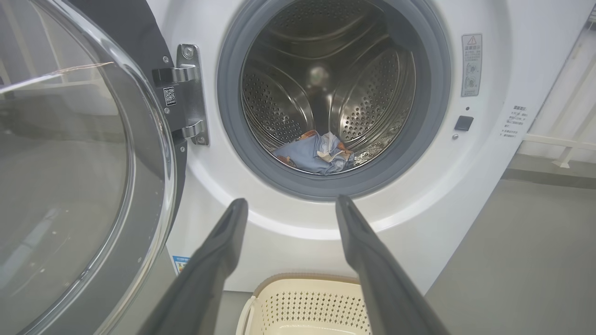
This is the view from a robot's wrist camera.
what's the real distance pixel 126,293 to the clothes @ 316,156
A. 0.17 metres B. 0.78 metres C. 1.68 metres D. 0.36 metres
D
Report the depth value at the clothes @ 316,156.
A. 0.47 metres B. 1.00 metres C. 0.22 metres
A
i need the depth for pixel 298,220
A. 1.03 metres B. 1.57 metres C. 0.68 metres D. 0.45 metres
D
is pixel 126,293 behind pixel 222,59 depth-wise
A. Yes B. No
B
From where the camera sits, does pixel 375,115 lie nearer than pixel 222,120?
A. Yes B. No
B
Please report the distance between the lens and pixel 207,21.
A. 0.28 metres B. 0.61 metres
A
